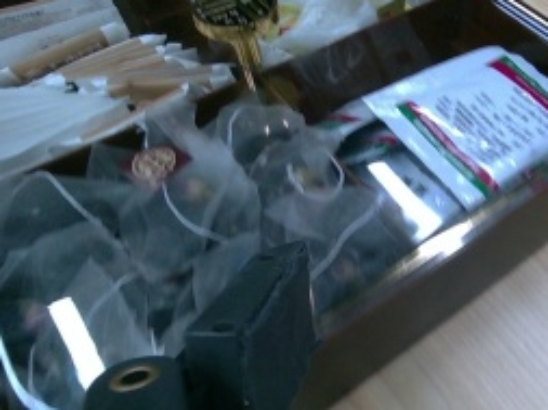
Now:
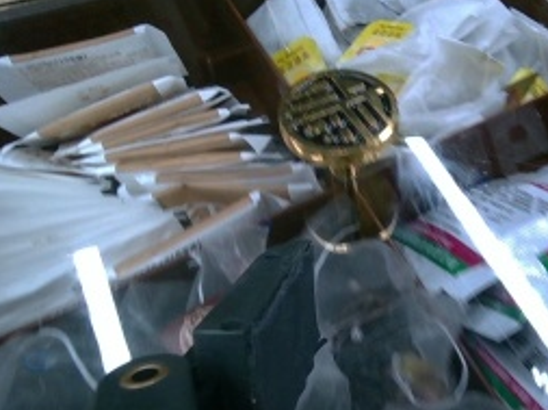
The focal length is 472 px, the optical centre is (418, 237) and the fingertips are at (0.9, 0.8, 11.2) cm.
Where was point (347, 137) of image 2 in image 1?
[240, 20]
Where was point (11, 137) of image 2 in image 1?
out of view
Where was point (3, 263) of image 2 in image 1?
out of view
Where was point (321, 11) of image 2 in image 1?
out of view
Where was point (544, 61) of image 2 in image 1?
out of view
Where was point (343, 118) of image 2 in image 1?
[238, 10]
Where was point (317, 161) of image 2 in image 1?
[221, 36]
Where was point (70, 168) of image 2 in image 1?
[37, 85]
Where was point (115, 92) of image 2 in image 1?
[69, 37]
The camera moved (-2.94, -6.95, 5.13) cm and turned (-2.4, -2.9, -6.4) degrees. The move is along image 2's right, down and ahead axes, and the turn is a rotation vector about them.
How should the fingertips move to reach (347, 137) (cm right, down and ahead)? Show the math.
In image 1: (240, 20)
Lens distortion: small
Without the rotation = (240, 20) rotated by (2.4, 2.9, 6.4) degrees = (290, -18)
Shift in y = -18 − 137 = -155 px
Pixels from centre = -18 − 237 = -255 px
Depth = (focal length × move down − pixels from centre × move ahead) ÷ shift = (472 × (-6.95) − (-255) × 5.13) ÷ (-155) = (-3280.4 − (-1308.15)) ÷ (-155) = -1972.25 ÷ (-155) = 12.7 cm
Right of the camera = (x − centre x) × depth ÷ focal length = (347 − 418) × 12.7 ÷ 472 = -1.9 cm
Down from the camera = (y − centre y) × depth ÷ focal length = (137 − 237) × 12.7 ÷ 472 = -2.7 cm
From the fingertips = (right, down, depth) − fingertips = (-1.9, -2.7, 12.7) − (0.9, 0.8, 11.2) = (-2.8, -3.5, 1.5) cm
Is that point where the fingertips would close? no
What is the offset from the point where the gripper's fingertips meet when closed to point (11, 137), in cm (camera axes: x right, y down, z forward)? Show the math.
In image 1: out of view, so can't triangulate
Depth by eye ≈ 18.2 cm
Right of the camera ≈ -15.9 cm
Down from the camera ≈ -3.9 cm
From the fingertips = (right, down, depth) − fingertips = (-15.9, -3.9, 18.2) − (0.9, 0.8, 11.2) = (-16.8, -4.7, 7.0) cm
Is that point where the fingertips would close? no
